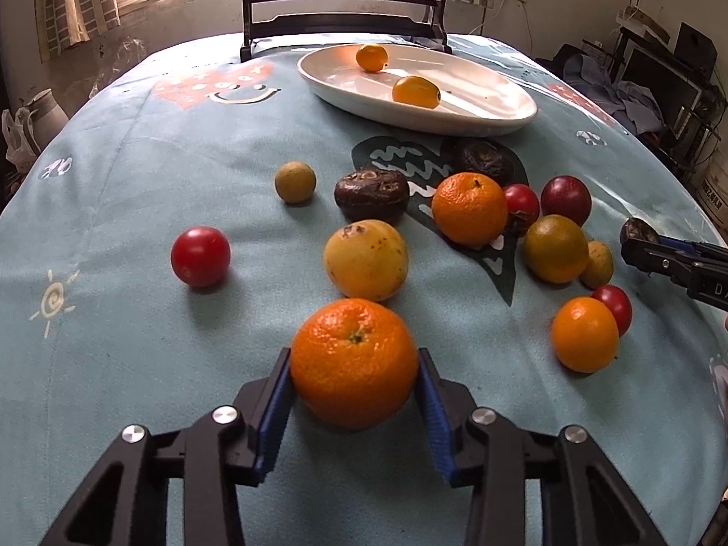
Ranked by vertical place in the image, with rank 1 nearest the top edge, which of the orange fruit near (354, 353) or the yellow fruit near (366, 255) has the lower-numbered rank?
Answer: The yellow fruit.
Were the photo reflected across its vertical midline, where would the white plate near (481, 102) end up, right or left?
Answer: Left.
